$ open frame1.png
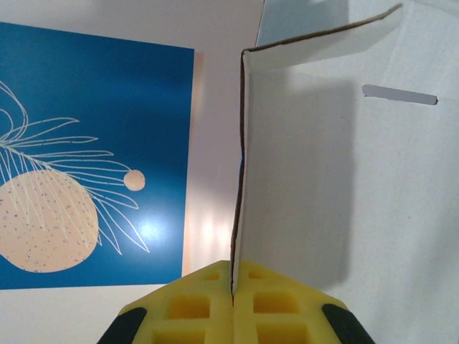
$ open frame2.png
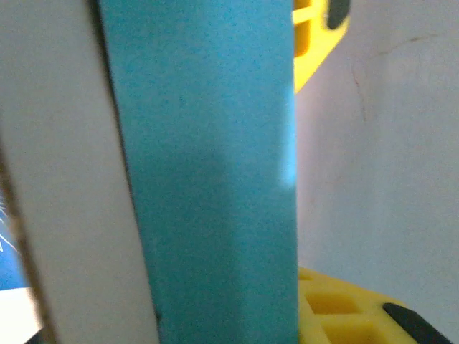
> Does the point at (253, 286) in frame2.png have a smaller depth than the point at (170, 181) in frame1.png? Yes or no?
Yes.
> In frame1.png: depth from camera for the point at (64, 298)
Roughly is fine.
19 inches.
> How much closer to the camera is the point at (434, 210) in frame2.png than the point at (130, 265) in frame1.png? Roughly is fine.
15 inches.
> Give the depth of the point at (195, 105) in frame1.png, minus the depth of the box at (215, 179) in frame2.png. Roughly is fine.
17 inches.
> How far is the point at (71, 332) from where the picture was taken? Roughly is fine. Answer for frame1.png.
19 inches.
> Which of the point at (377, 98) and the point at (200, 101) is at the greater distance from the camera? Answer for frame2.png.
The point at (377, 98).
